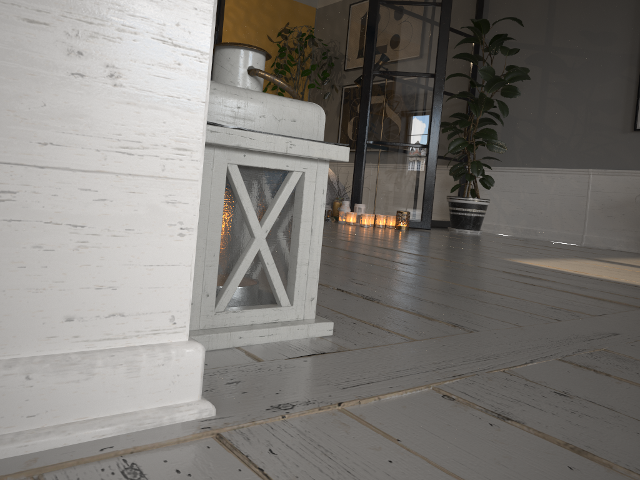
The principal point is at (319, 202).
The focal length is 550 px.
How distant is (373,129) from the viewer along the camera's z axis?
4.38 metres

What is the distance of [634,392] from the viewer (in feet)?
2.57

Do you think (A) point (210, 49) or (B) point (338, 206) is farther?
(B) point (338, 206)

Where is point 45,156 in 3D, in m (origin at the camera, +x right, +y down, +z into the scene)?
(-0.24, -0.04, 0.48)

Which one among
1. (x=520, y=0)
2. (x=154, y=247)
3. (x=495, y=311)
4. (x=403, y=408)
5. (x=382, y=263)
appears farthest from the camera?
(x=520, y=0)

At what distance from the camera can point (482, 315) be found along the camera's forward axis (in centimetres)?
122

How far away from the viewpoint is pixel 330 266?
1813 millimetres

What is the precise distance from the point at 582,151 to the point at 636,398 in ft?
13.2

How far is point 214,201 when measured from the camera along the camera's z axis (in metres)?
0.81

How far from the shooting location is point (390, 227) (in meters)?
4.22

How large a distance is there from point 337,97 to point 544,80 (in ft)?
9.10

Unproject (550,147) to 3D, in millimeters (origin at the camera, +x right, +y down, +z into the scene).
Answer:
(1914, -451, 4584)

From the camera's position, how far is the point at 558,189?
451 centimetres

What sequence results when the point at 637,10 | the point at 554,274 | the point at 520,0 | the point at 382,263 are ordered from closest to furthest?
the point at 382,263 < the point at 554,274 < the point at 637,10 < the point at 520,0

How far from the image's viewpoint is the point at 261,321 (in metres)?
0.87

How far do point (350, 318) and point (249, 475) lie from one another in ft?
2.07

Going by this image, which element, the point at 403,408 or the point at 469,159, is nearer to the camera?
the point at 403,408

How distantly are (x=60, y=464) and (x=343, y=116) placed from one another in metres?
6.39

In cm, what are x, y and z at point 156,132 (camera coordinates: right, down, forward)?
(-16, -7, 54)

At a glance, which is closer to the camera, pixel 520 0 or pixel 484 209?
pixel 484 209

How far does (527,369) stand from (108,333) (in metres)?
0.63

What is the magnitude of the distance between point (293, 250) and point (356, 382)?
273 millimetres

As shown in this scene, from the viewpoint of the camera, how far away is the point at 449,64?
4.98m
